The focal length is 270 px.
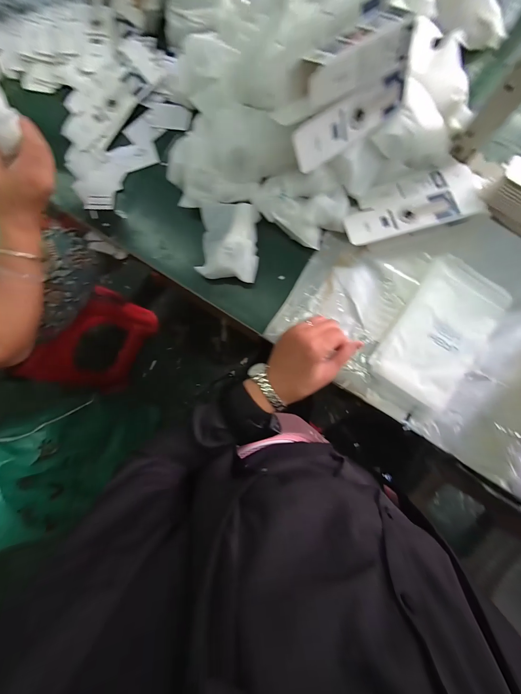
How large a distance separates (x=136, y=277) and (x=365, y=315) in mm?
1069

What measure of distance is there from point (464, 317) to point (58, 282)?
78.8cm

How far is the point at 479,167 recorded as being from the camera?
17.77 inches

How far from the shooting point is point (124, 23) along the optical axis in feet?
1.575

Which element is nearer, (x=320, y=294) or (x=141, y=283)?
(x=320, y=294)

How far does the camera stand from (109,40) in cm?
46.6

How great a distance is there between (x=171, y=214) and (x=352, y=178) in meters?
0.301

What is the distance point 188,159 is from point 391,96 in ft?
0.949

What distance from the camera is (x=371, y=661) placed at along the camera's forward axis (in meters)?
0.133

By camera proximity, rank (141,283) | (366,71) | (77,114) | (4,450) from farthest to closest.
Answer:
(141,283) > (4,450) > (77,114) > (366,71)

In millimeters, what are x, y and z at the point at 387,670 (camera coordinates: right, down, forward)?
(63, 159, 133)

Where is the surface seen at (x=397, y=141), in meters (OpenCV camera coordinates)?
(0.193, -0.289, 0.380)

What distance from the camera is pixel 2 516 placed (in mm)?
577

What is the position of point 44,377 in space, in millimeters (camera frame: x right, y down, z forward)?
(-624, 88, 782)

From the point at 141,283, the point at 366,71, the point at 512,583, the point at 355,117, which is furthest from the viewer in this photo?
the point at 141,283

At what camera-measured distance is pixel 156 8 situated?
454 mm

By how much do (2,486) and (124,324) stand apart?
60.1cm

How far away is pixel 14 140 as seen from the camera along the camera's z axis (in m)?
0.347

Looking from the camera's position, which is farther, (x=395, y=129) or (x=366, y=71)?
(x=395, y=129)

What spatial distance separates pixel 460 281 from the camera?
16.56 inches

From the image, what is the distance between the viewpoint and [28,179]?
37.3 centimetres

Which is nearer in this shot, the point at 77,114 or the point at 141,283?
the point at 77,114

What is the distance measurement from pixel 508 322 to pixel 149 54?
0.738m
